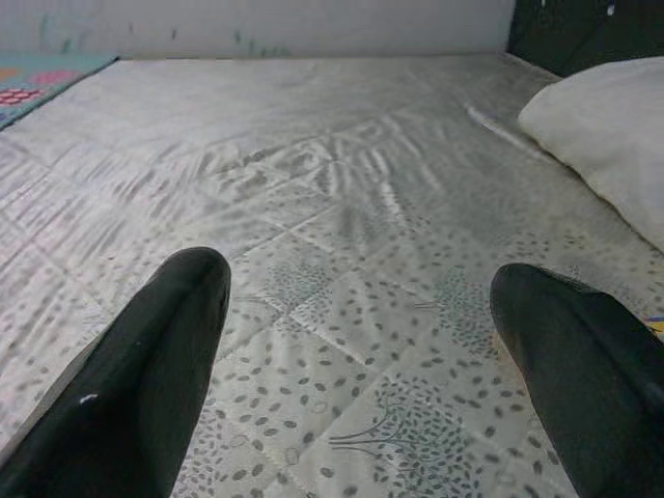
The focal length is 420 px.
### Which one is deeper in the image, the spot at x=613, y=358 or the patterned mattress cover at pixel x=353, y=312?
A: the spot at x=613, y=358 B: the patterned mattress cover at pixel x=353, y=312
B

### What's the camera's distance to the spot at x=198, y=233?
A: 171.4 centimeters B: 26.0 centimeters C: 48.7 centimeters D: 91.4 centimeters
C

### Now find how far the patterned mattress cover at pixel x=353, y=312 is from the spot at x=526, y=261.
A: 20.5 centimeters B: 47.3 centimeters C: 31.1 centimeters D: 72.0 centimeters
A

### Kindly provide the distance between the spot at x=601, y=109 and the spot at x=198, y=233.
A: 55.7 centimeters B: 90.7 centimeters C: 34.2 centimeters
A

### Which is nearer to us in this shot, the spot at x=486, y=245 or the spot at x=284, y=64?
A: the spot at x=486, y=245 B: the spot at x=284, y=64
A

